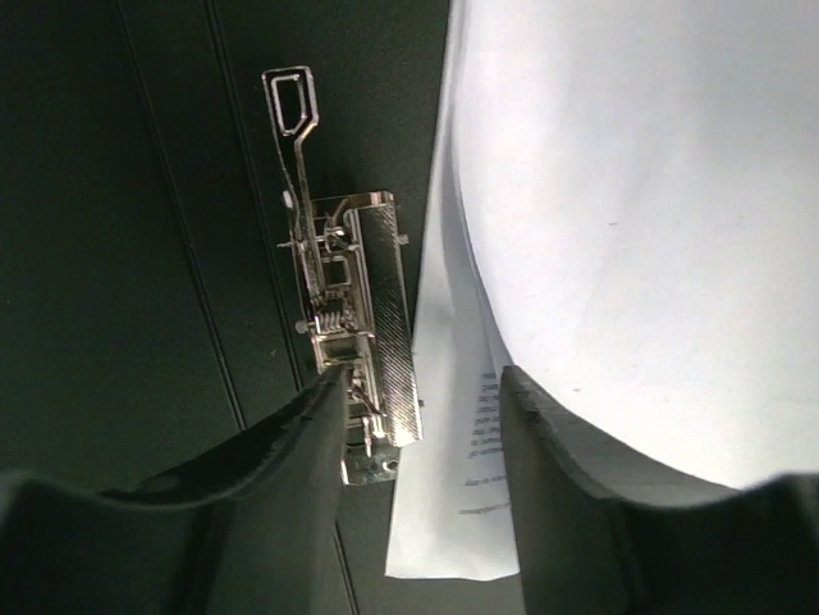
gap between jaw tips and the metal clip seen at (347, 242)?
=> Approx. 4.1 centimetres
